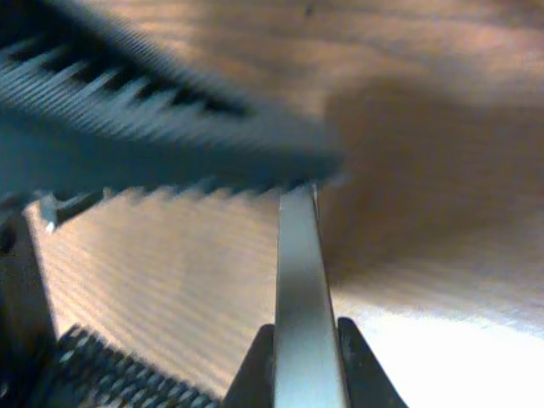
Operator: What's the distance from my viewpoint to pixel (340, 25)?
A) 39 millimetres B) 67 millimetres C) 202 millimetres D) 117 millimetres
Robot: C) 202 millimetres
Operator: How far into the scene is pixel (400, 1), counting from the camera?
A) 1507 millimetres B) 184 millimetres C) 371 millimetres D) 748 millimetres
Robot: B) 184 millimetres
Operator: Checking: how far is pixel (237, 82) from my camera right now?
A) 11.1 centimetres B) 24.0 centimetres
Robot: B) 24.0 centimetres
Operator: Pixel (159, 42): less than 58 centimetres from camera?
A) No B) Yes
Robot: B) Yes
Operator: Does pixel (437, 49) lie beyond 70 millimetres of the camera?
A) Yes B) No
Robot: A) Yes
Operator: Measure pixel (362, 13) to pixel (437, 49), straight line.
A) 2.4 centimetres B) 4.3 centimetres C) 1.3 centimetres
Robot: B) 4.3 centimetres
